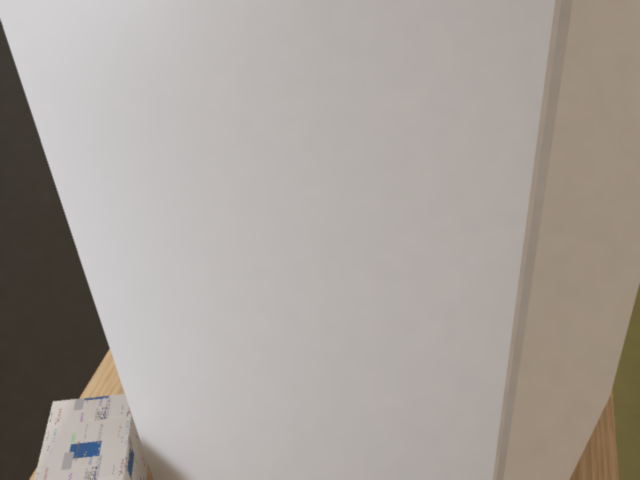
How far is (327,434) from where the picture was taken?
0.452m

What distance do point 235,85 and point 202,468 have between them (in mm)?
357

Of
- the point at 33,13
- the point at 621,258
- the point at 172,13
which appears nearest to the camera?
the point at 172,13

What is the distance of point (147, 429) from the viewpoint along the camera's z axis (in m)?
0.609

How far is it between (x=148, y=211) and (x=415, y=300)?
6.68 inches

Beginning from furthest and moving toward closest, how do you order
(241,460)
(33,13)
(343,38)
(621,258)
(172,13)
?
1. (241,460)
2. (621,258)
3. (33,13)
4. (172,13)
5. (343,38)

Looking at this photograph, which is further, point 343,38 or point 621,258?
point 621,258

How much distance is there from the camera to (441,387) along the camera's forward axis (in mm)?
366

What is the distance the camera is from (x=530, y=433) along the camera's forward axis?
0.413 meters

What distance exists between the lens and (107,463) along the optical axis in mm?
604

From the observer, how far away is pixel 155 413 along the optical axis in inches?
22.93

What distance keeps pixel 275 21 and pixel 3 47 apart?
36.03 inches

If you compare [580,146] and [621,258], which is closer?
[580,146]

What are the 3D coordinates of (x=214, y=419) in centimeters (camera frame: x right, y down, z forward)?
(-7.3, 12.4, 52.9)

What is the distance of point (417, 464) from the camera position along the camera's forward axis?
0.415 metres

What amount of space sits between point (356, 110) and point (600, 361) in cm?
36.1

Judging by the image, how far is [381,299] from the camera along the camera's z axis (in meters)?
0.356

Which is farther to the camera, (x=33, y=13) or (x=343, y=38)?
(x=33, y=13)

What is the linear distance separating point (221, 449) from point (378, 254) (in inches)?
10.71

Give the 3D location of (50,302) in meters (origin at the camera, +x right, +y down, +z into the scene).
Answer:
(-0.445, 0.103, 1.265)

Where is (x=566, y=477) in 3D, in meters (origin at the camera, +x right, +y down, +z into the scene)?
(0.200, 0.192, 0.620)

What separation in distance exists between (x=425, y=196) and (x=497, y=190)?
0.032 meters

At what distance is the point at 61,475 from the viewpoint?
0.598 m
